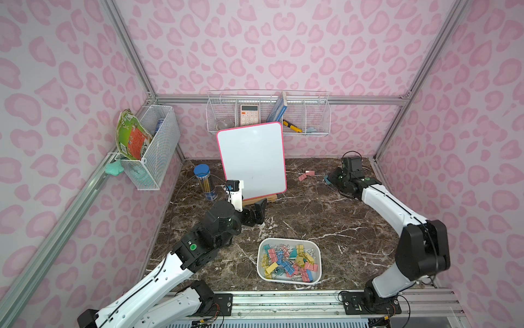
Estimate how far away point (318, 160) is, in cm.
122.2
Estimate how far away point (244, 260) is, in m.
0.857
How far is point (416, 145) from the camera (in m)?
0.962
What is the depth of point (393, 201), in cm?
54.7
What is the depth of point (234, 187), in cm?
56.8
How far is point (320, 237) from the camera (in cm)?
91.6
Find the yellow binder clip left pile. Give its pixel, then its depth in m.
(268, 267), 0.777 m
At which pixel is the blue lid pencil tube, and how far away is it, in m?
(202, 171), 0.906 m
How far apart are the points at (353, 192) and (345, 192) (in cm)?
17.4
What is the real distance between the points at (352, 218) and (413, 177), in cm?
35.6
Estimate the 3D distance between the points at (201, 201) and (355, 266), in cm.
77.2
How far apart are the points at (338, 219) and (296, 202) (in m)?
0.214
